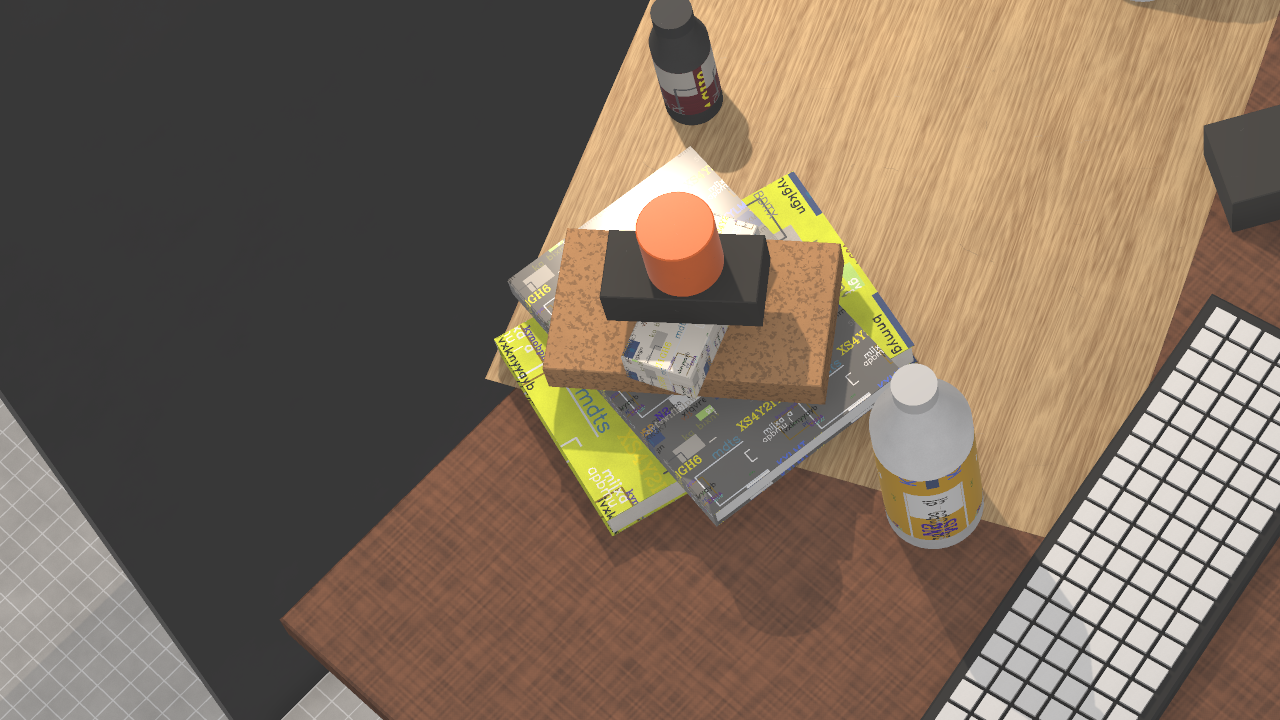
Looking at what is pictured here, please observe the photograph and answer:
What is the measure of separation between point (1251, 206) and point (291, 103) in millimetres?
723

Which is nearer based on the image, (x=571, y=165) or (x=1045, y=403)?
(x=1045, y=403)

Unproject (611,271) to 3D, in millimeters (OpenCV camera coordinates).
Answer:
(-19, -59, 2260)

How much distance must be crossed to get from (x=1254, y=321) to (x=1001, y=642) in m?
0.293

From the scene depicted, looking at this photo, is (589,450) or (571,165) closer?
(589,450)

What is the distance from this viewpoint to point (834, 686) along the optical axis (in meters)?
2.254

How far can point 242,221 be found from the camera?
259.0 centimetres

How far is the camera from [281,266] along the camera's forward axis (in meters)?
2.671

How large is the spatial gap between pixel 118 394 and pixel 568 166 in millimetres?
505

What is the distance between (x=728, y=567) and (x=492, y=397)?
31.63 inches

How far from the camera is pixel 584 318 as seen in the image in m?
2.324

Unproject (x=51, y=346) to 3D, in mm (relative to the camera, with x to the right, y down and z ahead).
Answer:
(-436, -10, 2498)

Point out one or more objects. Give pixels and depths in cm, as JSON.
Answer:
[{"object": "bottle", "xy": [684, 63], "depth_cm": 239.6}, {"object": "cylinder", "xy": [680, 244], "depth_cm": 220.4}]

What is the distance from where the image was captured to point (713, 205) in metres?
2.383

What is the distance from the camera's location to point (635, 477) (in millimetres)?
2317

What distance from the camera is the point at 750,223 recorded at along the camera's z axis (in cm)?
230.2

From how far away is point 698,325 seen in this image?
227.1 centimetres

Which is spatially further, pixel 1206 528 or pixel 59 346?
pixel 59 346
